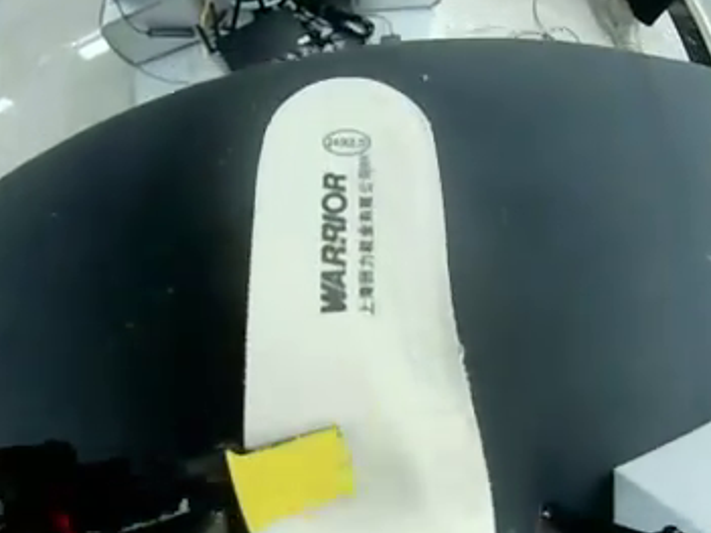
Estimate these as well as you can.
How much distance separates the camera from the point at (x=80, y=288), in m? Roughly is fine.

Estimated at 0.27 m.

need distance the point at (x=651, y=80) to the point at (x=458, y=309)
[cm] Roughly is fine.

About 31 cm.

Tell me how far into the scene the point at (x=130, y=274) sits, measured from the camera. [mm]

Maybe 277 mm.

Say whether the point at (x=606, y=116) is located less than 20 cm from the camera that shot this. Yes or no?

No.

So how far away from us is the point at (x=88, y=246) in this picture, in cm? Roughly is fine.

It's about 28 cm away.

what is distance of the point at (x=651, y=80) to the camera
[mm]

Looks like 314 mm.

